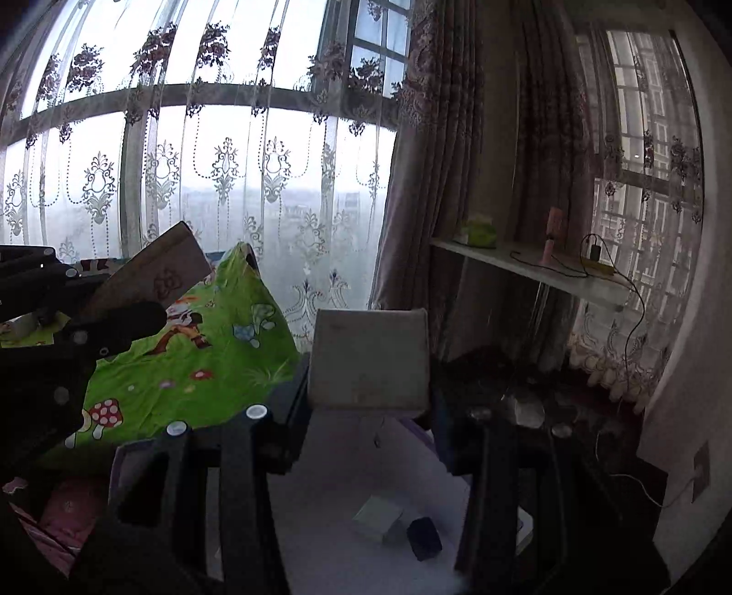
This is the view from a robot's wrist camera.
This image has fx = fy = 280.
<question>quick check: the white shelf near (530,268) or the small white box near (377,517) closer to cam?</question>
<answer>small white box</answer>
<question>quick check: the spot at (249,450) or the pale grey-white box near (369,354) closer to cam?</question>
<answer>spot at (249,450)</answer>
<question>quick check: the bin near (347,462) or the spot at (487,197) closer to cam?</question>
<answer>bin near (347,462)</answer>
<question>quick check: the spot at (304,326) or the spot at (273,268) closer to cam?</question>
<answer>spot at (273,268)</answer>
